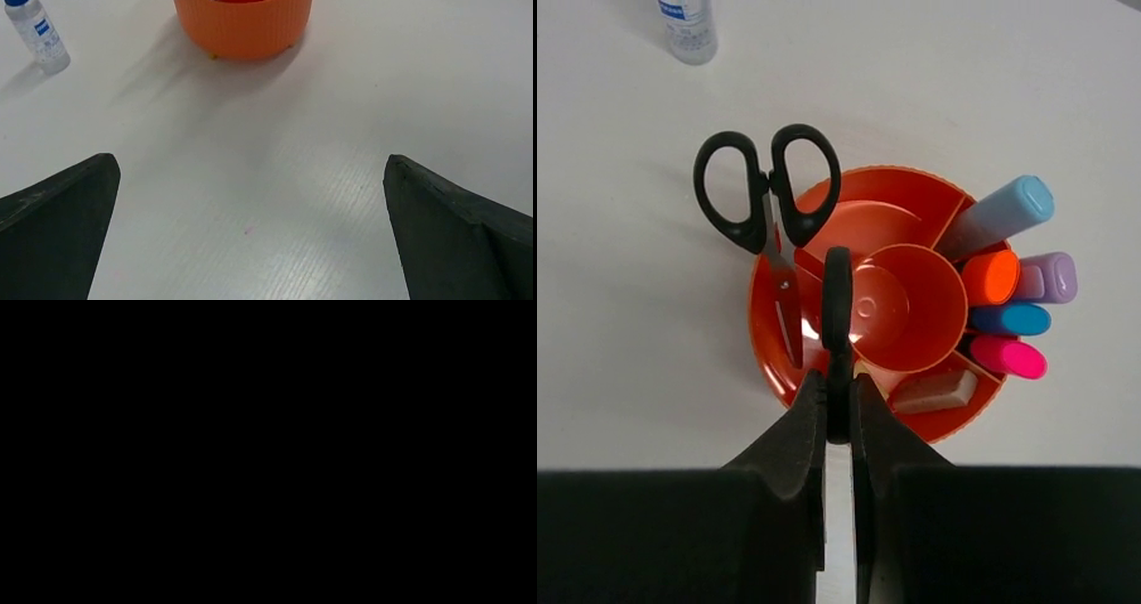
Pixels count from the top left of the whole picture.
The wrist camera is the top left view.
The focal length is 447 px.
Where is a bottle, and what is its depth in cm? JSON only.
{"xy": [30, 21], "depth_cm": 41.4}
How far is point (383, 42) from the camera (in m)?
0.49
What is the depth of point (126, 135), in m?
0.43
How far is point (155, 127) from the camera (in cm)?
43.1
